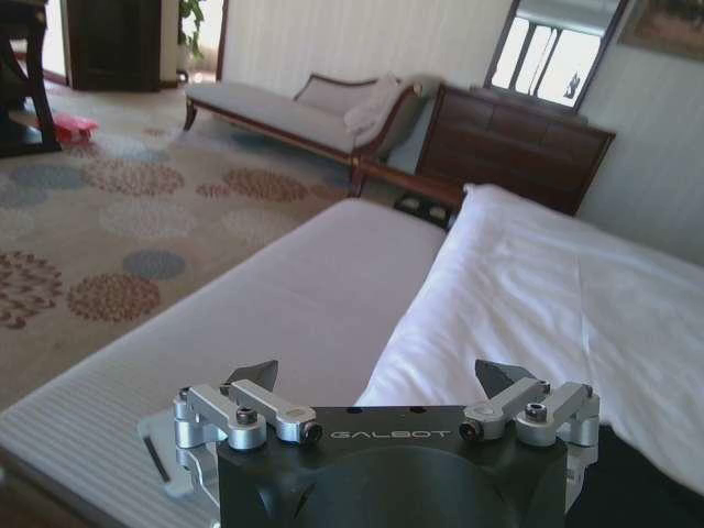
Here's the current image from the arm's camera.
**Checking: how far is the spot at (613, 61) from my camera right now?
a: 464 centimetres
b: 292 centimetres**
b: 292 centimetres

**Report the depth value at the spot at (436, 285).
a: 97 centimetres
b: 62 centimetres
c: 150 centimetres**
a: 97 centimetres

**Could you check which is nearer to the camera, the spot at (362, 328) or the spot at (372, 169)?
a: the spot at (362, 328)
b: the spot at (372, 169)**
a: the spot at (362, 328)

